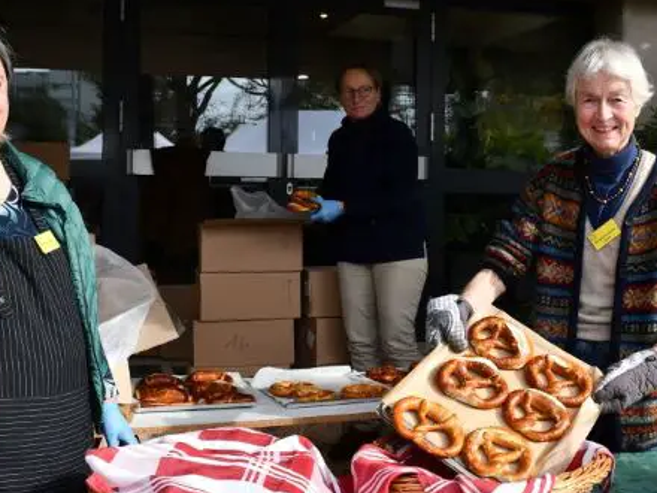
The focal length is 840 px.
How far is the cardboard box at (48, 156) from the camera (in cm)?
497.7
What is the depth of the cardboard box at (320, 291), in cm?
452.0
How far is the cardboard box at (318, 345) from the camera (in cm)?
456.6
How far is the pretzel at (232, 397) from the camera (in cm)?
305.7
